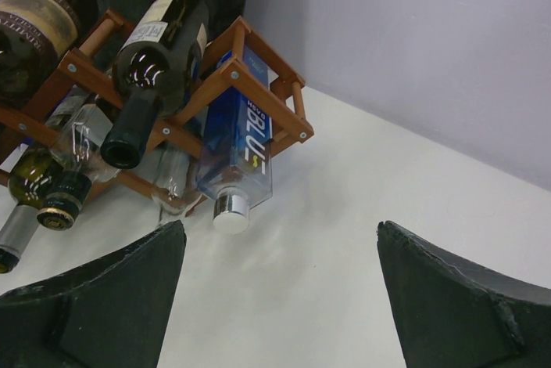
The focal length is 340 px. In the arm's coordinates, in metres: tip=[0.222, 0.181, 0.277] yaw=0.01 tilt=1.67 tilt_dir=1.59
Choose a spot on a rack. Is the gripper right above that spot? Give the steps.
Rack: at (76, 72)
Where the gripper would land: below the image
Gap right in the image ≈ -0.194 m
Gap up in the image ≈ 0.211 m
Image right, in the arm's axes = (cos(yaw), sin(yaw)) = (cos(0.01), sin(0.01)) = (1.000, 0.010)
Image up, in the arm's axes = (-sin(yaw), cos(yaw)) = (-0.010, 1.000)
Move = gap right × image right + gap up × image up = -0.194 × (1.000, 0.010) + 0.211 × (-0.010, 1.000) = (-0.196, 0.209) m
Target = tip + move = (0.222, 0.181) + (-0.196, 0.209) = (0.026, 0.390) m
Length of the move = √((-0.196)² + 0.209²) = 0.287 m
Lined up (within 0.02 m)? 0.287 ≥ 0.02, so no
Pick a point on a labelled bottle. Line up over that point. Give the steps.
Labelled bottle: at (12, 43)
Where the gripper would land: below the image
Gap right in the image ≈ -0.256 m
Gap up in the image ≈ 0.229 m
Image right, in the arm's axes = (cos(yaw), sin(yaw)) = (cos(0.01), sin(0.01)) = (1.000, 0.010)
Image up, in the arm's axes = (-sin(yaw), cos(yaw)) = (-0.010, 1.000)
Move = gap right × image right + gap up × image up = -0.256 × (1.000, 0.010) + 0.229 × (-0.010, 1.000) = (-0.258, 0.226) m
Target = tip + move = (0.222, 0.181) + (-0.258, 0.226) = (-0.036, 0.407) m
Length of the move = √((-0.258)² + 0.226²) = 0.343 m
Lined up before the move (within 0.02 m)? 0.343 ≥ 0.02, so no
